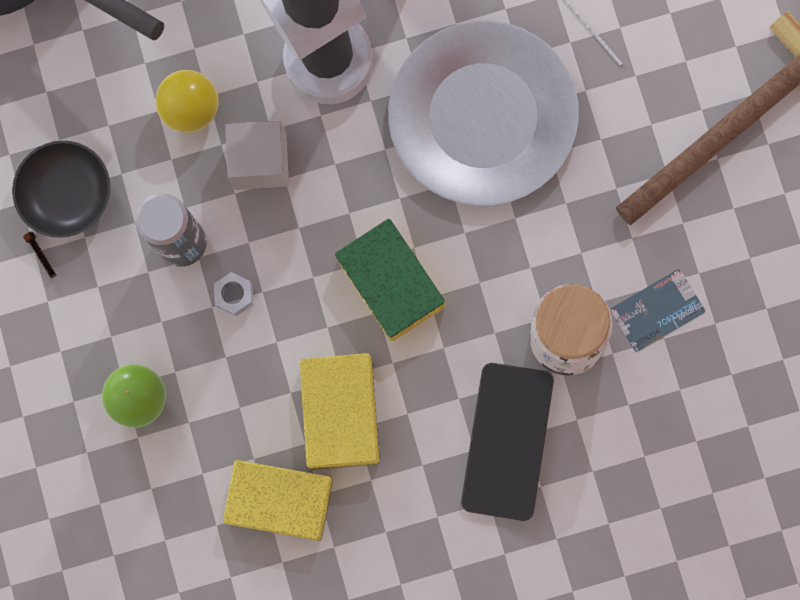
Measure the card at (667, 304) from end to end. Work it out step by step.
True span ≈ 8.4 cm
Edges: (623, 330), (692, 290)
Span in pixels = √((692 - 623)² + (330 - 290)²) = 80 px
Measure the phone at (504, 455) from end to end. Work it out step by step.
True span ≈ 15.7 cm
Edges: (495, 516), (519, 367)
Span in pixels = √((519 - 495)² + (516 - 367)²) = 151 px
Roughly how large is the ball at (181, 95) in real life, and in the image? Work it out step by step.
True span ≈ 6.6 cm
Edges: (164, 79), (209, 123)
Span in pixels = √((209 - 164)² + (123 - 79)²) = 63 px
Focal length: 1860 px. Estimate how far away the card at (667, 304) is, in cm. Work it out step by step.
Distance from the camera = focal length · true span / span in pixels = 1860 · 8.4 / 80 = 195.3 cm
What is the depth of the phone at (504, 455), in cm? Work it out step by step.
Distance from the camera = focal length · true span / span in pixels = 1860 · 15.7 / 151 = 193.4 cm
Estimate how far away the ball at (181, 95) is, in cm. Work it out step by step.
Distance from the camera = focal length · true span / span in pixels = 1860 · 6.6 / 63 = 194.9 cm
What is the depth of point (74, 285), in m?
1.99
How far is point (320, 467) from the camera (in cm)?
192.4
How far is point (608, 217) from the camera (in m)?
1.97
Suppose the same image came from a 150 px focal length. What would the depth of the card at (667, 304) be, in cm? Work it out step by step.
Distance from the camera = focal length · true span / span in pixels = 150 · 8.4 / 80 = 15.8 cm
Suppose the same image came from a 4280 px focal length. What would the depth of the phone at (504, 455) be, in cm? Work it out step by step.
Distance from the camera = focal length · true span / span in pixels = 4280 · 15.7 / 151 = 445.0 cm
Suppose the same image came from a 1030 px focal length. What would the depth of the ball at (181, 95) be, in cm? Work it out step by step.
Distance from the camera = focal length · true span / span in pixels = 1030 · 6.6 / 63 = 107.9 cm
